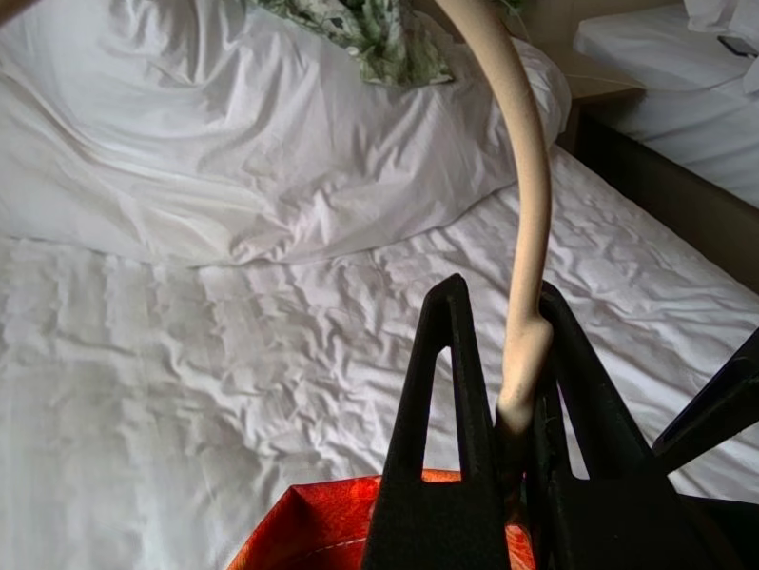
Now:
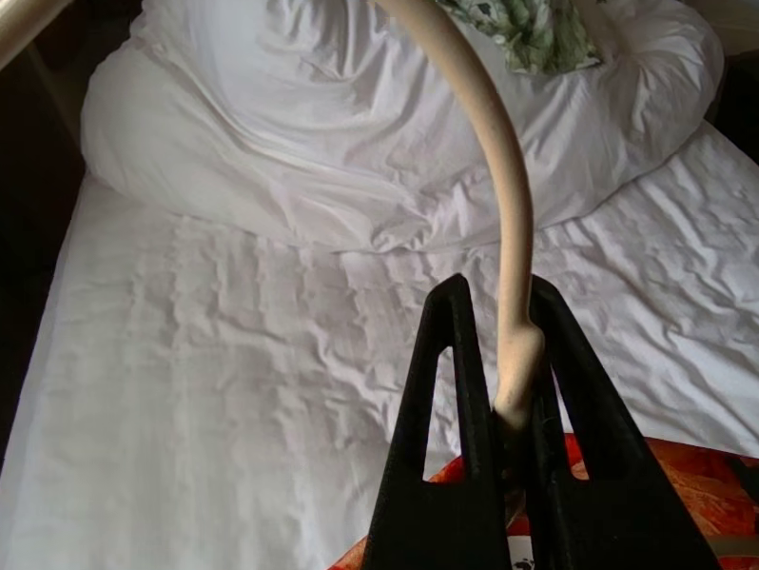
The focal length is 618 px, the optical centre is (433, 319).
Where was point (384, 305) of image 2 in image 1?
[244, 314]
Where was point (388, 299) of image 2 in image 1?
[249, 308]
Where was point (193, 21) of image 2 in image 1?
[29, 27]
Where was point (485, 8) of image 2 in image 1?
[338, 22]
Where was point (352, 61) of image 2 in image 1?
[204, 67]
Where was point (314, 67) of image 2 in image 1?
[163, 71]
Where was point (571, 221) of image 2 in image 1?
[434, 230]
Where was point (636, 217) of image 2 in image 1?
[497, 224]
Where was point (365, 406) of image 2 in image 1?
[221, 413]
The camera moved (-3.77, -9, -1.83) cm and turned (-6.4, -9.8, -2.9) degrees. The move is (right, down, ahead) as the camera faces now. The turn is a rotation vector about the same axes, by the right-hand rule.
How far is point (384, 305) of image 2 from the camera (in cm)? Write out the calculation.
Same point in image 1: (244, 314)
Lens distortion: small
Without the rotation = (244, 314) rotated by (6.4, 9.8, 2.9) degrees = (356, 239)
Disparity in y = 239 - 305 = -66 px
Pixels from centre = 239 - 319 = -80 px
Depth = (focal length * move down - pixels from centre * move ahead) / disparity = (618 * (-9) - (-80) * (-1.83)) / (-66) = (-5562 - 146.4) / (-66) = -5708.4 / (-66) = 86.5 cm
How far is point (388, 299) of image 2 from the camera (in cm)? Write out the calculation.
Same point in image 1: (249, 308)
Lens distortion: small
Without the rotation = (249, 308) rotated by (6.4, 9.8, 2.9) degrees = (361, 234)
Disparity in y = 234 - 299 = -65 px
Pixels from centre = 234 - 319 = -85 px
Depth = (focal length * move down - pixels from centre * move ahead) / disparity = (618 * (-9) - (-85) * (-1.83)) / (-65) = (-5562 - 155.55) / (-65) = -5717.55 / (-65) = 88.0 cm
